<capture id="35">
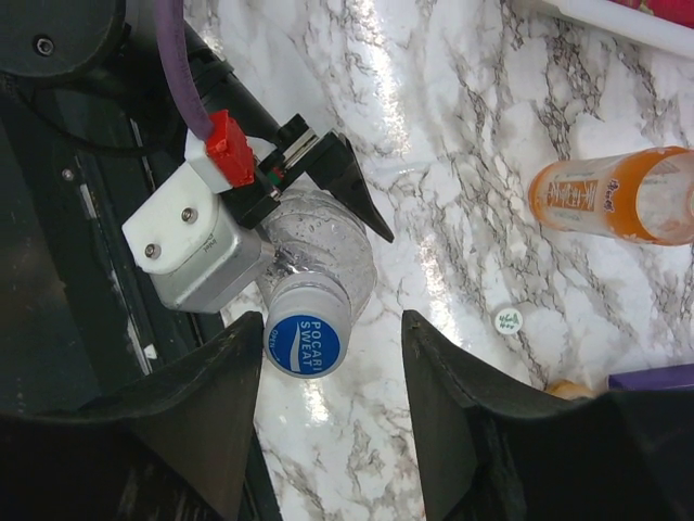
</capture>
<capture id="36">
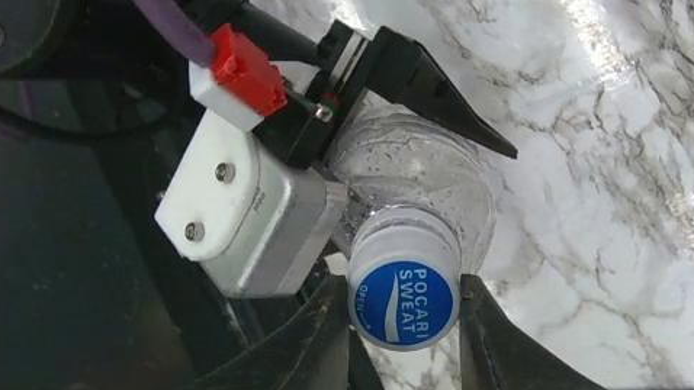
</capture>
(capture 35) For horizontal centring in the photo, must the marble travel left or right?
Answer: left
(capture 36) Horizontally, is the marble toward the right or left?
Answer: right
